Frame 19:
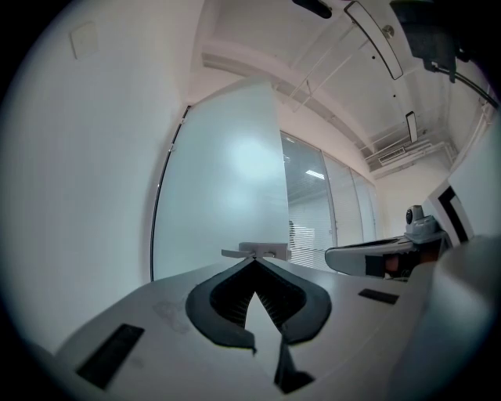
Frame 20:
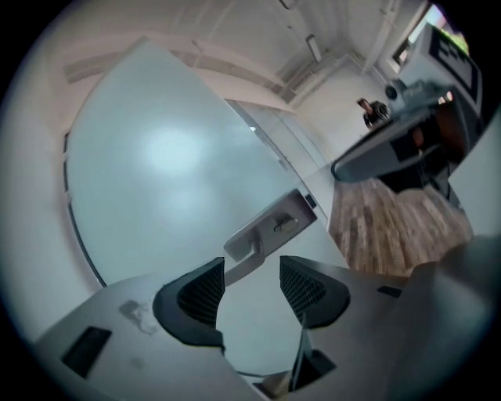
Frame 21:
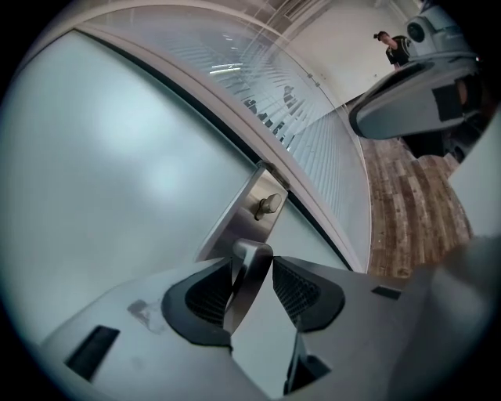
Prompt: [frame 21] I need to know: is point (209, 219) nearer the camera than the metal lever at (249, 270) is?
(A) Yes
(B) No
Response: B

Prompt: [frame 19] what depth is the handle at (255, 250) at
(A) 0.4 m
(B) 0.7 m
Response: A

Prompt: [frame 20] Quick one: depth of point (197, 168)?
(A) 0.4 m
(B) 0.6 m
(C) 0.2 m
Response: C

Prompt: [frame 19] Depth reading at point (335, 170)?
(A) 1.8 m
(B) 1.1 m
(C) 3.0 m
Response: A

